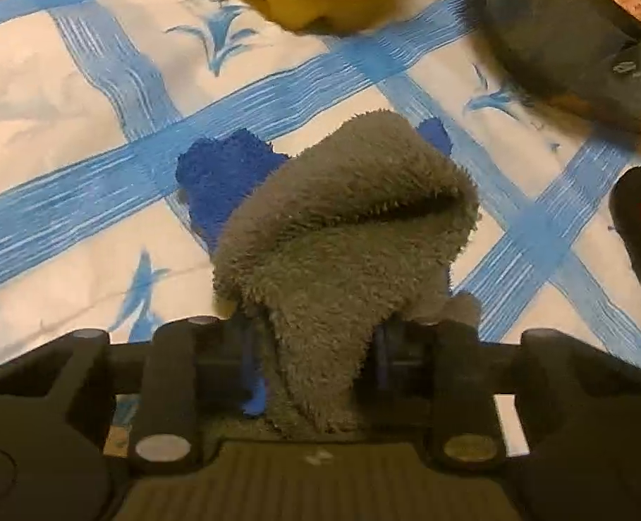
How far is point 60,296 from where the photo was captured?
15.9 centimetres

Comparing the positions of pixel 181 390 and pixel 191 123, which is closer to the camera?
pixel 181 390

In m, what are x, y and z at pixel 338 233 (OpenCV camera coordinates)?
(0.004, -0.007, 0.128)

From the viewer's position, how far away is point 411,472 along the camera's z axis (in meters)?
0.062

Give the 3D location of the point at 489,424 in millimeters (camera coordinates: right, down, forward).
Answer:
(24, 24, 71)

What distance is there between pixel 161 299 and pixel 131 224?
29 mm

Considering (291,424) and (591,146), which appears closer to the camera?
(291,424)

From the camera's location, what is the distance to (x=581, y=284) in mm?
224

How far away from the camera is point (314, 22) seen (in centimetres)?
24.4

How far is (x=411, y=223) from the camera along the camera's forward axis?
12.9 cm

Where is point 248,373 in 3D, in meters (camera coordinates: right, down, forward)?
(-0.014, 0.022, 0.099)

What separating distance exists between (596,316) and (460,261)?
0.076 meters

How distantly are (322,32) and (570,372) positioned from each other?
21.2 centimetres

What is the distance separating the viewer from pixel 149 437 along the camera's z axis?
6.8 cm

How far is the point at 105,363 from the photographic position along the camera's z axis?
0.093 m

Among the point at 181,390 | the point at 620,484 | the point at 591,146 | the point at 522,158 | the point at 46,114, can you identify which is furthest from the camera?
the point at 591,146

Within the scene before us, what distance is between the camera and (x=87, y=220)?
6.76 inches

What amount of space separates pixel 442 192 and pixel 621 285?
0.160m

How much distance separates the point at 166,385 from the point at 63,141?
0.451 feet

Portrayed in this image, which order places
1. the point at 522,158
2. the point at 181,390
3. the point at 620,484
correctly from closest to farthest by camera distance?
1. the point at 620,484
2. the point at 181,390
3. the point at 522,158

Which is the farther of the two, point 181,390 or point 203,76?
point 203,76

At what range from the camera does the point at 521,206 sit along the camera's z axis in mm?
232

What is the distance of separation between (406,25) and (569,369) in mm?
232
